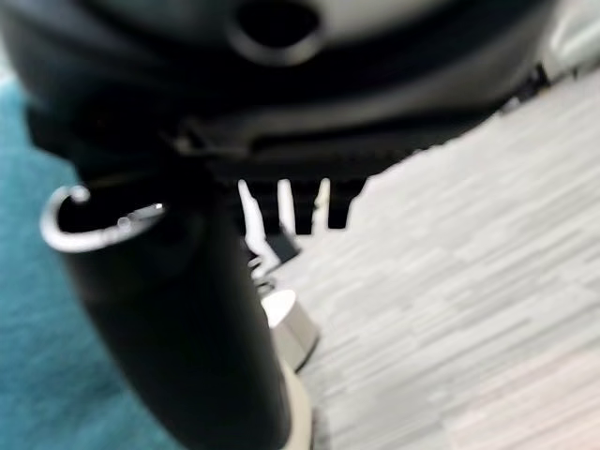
So how far is the spot at (407, 69) from the spot at (225, 162), in centimetres?
4.3 centimetres
So how far is the spot at (503, 259) from the spot at (259, 422), in centimetres?
127.1 centimetres
So how far is the spot at (429, 73) from the spot at (361, 392), in centimetres?
113.2 centimetres
am i right that the spot at (585, 305) is further from camera than the spot at (259, 422)
yes
